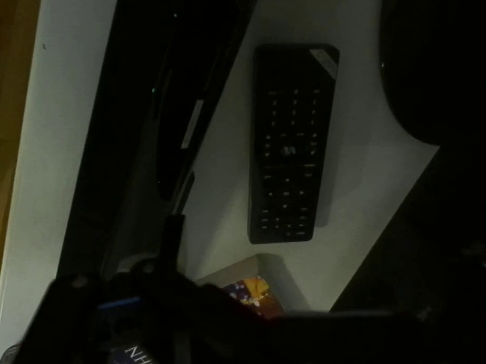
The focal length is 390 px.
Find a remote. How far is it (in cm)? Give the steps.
Position in the image: (290, 143)
Edge pixels: (251, 142), (326, 145)
Span in pixels = sqrt((326 - 251)**2 + (145 - 142)**2) = 75 px
Real span ~ 5.5 cm
Distance from the camera = focal length * real span / span in pixels = 390 * 5.5 / 75 = 28.6 cm
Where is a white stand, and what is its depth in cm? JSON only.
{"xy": [56, 63], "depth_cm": 25.3}
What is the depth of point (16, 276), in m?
0.35
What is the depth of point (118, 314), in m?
0.11
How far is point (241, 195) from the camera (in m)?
0.32
